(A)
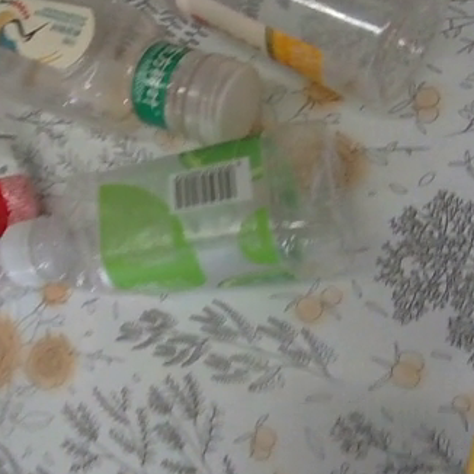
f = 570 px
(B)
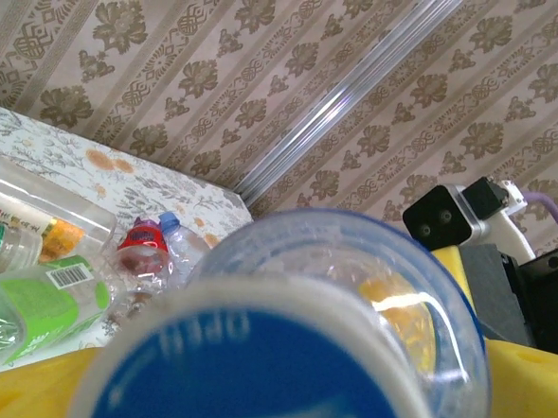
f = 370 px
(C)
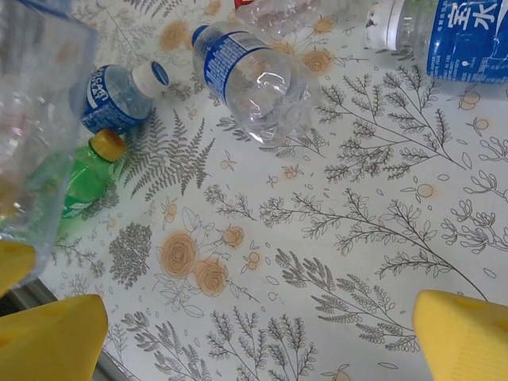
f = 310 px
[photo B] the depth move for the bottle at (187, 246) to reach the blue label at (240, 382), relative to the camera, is closer
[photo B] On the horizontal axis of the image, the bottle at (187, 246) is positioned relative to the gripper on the left.
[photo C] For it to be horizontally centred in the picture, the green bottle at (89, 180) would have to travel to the right.
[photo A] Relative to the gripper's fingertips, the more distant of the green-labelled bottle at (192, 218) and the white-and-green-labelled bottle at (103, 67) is the white-and-green-labelled bottle.
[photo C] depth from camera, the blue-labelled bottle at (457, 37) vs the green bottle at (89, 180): closer
